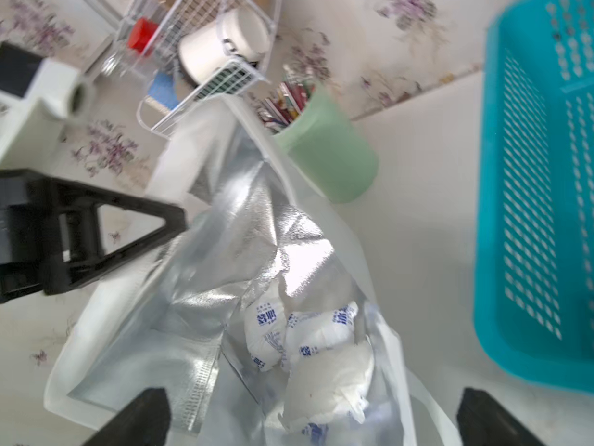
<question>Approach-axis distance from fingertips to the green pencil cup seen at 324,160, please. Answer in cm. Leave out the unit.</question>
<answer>38.6</answer>
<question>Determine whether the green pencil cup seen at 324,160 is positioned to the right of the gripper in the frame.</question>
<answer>yes</answer>
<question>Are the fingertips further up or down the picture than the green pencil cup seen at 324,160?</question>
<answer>down</answer>
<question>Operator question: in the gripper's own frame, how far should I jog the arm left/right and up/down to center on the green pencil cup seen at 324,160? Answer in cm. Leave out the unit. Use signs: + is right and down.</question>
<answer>[2.0, 4.5]</answer>
